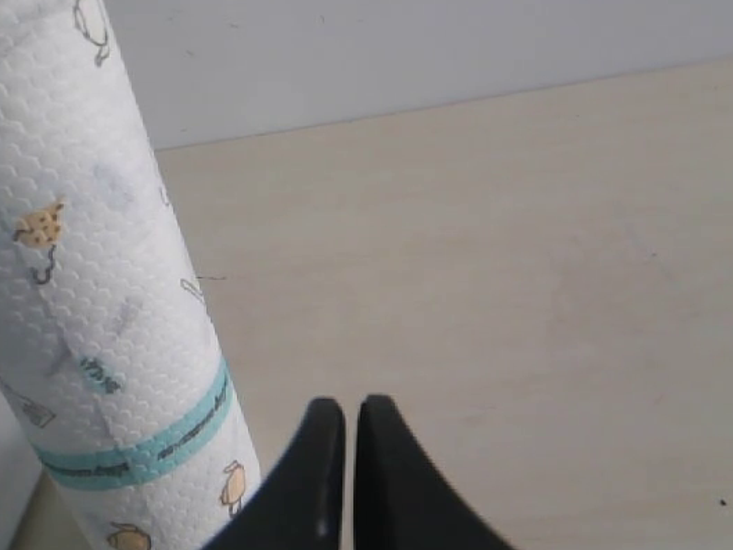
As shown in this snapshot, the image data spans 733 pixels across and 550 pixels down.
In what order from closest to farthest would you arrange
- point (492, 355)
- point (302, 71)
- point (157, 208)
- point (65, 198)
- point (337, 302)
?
1. point (65, 198)
2. point (157, 208)
3. point (492, 355)
4. point (337, 302)
5. point (302, 71)

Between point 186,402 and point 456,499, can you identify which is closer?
point 456,499

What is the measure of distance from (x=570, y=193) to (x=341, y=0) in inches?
10.65

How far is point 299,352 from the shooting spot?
403mm

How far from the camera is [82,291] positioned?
221 mm

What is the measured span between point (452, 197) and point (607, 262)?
5.39 inches

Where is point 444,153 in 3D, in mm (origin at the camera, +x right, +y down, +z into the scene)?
(67, -105, 587)

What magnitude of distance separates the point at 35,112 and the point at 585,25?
1.819 ft

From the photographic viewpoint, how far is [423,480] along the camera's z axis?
89mm

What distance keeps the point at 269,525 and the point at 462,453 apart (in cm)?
26.2

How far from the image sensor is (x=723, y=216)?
0.450 m

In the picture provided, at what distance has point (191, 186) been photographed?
60.9 centimetres

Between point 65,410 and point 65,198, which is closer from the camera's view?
point 65,198

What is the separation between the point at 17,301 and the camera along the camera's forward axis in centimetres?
21.7

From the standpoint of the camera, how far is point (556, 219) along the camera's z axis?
47.6 cm

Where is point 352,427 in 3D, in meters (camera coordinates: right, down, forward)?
(-0.002, 0.023, 0.104)

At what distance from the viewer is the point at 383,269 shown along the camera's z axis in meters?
0.459
